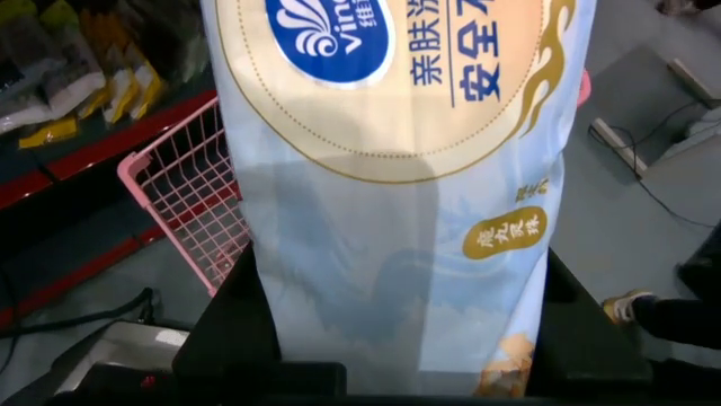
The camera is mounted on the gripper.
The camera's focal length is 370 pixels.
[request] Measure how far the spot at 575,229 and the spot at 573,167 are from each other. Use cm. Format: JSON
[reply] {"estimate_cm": 25.6}
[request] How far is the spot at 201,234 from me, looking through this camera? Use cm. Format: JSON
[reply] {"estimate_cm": 119.5}
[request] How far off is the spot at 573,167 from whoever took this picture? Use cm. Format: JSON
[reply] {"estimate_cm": 151.2}
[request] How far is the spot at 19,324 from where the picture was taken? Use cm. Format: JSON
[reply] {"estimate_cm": 104.5}
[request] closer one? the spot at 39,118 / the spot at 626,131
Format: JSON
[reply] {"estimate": "spot at 39,118"}
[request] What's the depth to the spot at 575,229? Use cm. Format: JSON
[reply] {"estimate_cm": 144.9}
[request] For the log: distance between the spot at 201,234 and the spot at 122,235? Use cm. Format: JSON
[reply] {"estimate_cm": 21.3}
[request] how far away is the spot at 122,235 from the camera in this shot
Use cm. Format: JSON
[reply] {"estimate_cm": 110.0}
